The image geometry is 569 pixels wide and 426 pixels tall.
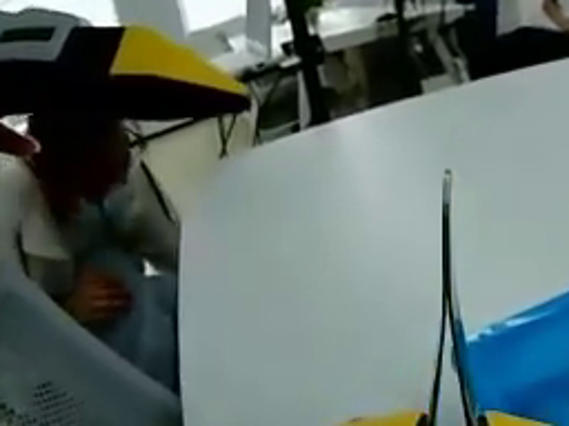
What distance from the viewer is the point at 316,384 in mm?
277

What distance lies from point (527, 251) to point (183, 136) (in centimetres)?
415.4

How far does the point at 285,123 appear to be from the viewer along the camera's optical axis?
2183mm

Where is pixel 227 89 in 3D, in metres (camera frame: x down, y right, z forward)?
(-0.036, -0.018, 0.138)

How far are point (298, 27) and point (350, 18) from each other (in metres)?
1.862

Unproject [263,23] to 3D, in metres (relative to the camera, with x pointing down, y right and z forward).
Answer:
(-0.320, -0.052, 0.768)

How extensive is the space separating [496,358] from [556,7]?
2.294 m

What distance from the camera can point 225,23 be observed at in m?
4.057

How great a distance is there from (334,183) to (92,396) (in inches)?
14.07

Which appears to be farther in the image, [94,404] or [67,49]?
[94,404]

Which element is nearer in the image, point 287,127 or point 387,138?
point 387,138

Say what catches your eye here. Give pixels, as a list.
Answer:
- tweezers (447,285)

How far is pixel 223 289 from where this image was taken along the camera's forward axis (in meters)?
0.405

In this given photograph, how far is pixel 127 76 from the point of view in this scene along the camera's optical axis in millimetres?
135

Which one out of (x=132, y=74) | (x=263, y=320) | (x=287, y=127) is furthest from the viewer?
(x=287, y=127)

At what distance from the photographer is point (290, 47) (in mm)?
907

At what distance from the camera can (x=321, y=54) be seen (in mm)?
896

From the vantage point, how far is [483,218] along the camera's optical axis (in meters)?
0.374
